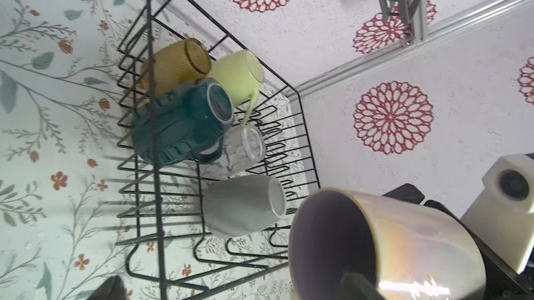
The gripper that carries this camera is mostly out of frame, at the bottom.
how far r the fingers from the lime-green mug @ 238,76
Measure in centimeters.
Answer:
Roughly 34.9 cm.
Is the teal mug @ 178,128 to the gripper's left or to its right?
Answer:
Hmm, left.
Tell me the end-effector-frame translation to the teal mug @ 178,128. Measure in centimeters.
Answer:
Measured from the fingertips in the gripper's frame, the teal mug @ 178,128 lies 6.7 cm to the left, 4.0 cm down and 20.1 cm forward.
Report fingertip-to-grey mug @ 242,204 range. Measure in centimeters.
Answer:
roughly 26.9 cm
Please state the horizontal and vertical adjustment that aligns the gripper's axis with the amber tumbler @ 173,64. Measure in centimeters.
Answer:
The offset is 8.5 cm to the left and 0.4 cm up.
